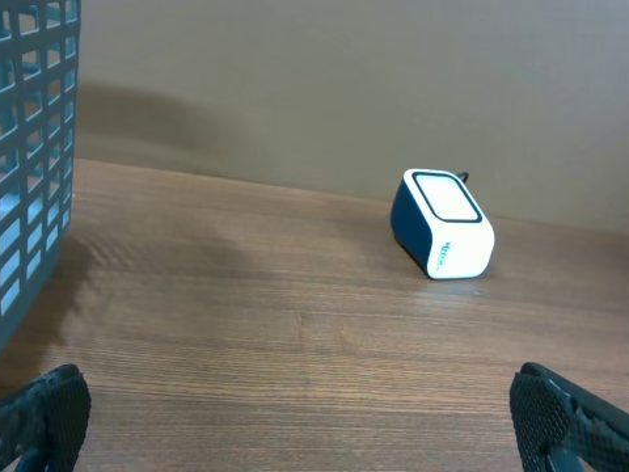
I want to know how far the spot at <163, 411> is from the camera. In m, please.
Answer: 0.271 meters
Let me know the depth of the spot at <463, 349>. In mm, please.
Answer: 387 millimeters
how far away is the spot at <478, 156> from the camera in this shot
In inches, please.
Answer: 25.4 inches
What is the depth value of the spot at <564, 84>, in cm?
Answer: 59.9 centimeters
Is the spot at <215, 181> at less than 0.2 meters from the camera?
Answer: No
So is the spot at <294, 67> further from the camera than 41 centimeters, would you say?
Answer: Yes
